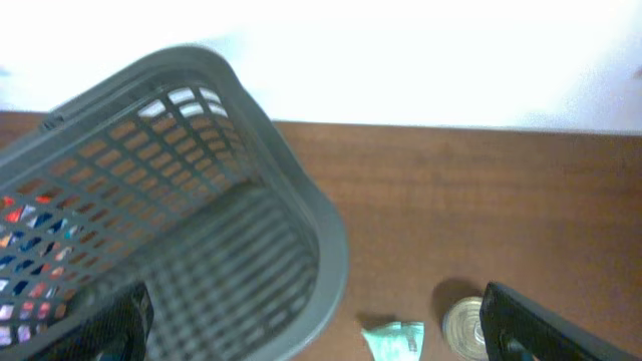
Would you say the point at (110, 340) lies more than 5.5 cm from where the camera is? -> Yep.
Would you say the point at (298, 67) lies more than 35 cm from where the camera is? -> Yep.
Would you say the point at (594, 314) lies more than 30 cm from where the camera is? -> Yep.
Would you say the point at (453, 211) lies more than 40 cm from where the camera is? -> Yep.
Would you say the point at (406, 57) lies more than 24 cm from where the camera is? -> Yep.
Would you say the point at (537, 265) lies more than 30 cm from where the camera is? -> Yep.
